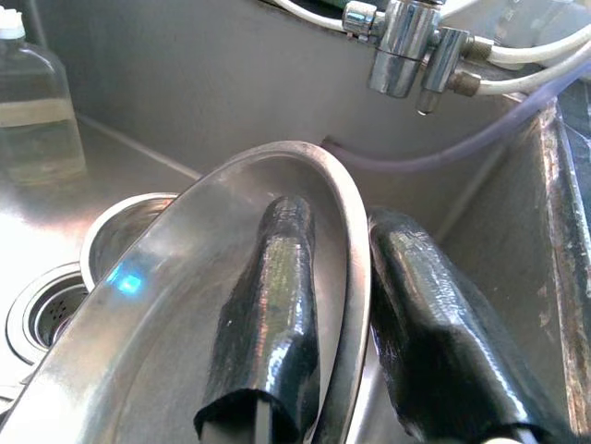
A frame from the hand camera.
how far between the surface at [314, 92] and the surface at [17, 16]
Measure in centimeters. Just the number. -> 26.6
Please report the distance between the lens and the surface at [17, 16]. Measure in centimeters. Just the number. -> 31.5
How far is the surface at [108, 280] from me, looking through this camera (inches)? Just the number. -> 8.1
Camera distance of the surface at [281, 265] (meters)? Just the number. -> 0.067
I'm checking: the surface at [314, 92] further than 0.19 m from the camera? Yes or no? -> Yes.
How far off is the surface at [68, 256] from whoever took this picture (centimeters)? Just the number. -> 36.1
